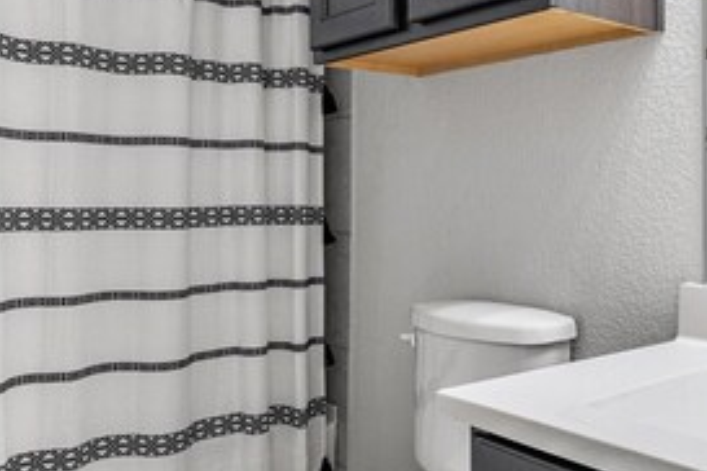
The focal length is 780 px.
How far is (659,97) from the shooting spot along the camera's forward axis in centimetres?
128

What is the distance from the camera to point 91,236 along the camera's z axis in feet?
6.45

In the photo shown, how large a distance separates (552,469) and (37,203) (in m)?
1.43

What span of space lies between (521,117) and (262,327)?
0.94m

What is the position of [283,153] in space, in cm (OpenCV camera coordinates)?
(-17, -23, 219)

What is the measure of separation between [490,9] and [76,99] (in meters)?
1.09

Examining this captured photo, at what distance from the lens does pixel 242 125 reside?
212 cm

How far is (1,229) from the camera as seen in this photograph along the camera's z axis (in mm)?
1851

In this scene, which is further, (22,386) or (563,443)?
(22,386)

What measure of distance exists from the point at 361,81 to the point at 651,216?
1080 millimetres

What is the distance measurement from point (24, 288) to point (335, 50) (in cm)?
86

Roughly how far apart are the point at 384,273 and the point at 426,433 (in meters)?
0.56

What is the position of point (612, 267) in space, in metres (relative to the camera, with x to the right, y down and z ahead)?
(0.48, 0.06, 1.39)

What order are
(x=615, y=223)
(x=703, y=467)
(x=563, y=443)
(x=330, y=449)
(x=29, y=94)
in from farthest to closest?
(x=330, y=449) > (x=29, y=94) > (x=615, y=223) > (x=563, y=443) > (x=703, y=467)

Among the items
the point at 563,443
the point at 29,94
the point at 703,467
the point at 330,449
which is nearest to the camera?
the point at 703,467

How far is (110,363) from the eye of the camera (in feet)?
6.58

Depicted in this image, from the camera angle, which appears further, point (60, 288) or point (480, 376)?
point (60, 288)

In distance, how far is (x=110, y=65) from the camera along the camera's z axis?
77.6 inches

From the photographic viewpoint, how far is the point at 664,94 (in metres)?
1.27

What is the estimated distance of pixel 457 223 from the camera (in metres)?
1.81

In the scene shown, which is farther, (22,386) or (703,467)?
(22,386)

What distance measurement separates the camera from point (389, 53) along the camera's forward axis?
164 cm

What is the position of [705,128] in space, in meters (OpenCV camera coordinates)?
(0.58, -0.18, 1.21)
